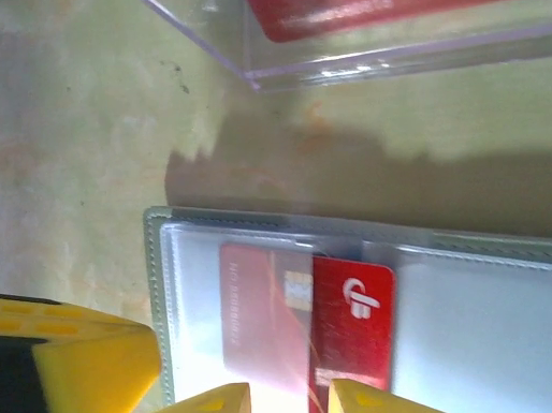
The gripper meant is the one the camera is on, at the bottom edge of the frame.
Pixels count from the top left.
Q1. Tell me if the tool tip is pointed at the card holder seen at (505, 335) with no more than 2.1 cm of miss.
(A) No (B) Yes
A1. A

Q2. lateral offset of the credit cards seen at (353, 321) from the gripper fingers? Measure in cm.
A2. 1.7 cm right.

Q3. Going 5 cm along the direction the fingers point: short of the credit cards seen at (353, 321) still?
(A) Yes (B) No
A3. B

